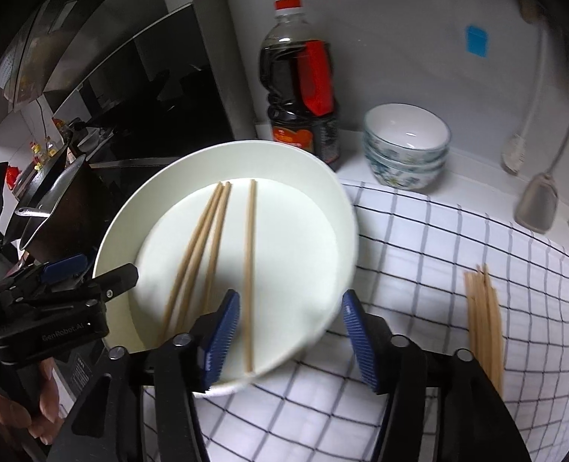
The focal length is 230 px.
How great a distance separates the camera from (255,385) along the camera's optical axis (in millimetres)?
182

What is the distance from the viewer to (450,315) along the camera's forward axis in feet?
0.62

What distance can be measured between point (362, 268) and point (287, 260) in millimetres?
83

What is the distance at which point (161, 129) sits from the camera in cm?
38.9

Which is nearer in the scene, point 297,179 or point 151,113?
point 297,179

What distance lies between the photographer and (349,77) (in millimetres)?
283

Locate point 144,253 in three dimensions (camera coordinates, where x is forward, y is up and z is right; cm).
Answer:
(27.3, -2.8, -19.1)

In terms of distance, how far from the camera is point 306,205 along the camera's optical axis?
274mm

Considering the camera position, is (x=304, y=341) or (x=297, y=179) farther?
(x=297, y=179)

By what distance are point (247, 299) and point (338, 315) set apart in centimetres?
9.1

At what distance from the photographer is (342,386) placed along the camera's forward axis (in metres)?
0.17

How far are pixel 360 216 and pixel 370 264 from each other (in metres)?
0.06

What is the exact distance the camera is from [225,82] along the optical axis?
29.4 centimetres

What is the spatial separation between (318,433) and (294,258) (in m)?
0.18

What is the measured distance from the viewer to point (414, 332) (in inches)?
7.42

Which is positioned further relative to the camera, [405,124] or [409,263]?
[405,124]

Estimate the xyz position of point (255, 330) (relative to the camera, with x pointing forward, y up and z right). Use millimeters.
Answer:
(195, -90, -27)
